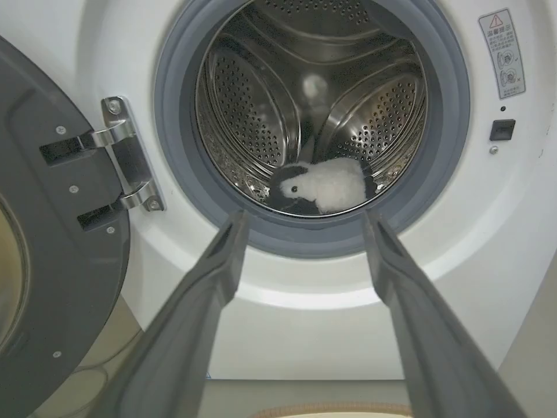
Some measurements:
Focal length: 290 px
The spot at (520, 25) — depth (centimeters)?
Answer:
22.2 cm.
The spot at (245, 162) — depth (centimeters)?
Answer:
49.9 cm.
The spot at (33, 177) — depth (centimeters)?
Answer:
27.5 cm.
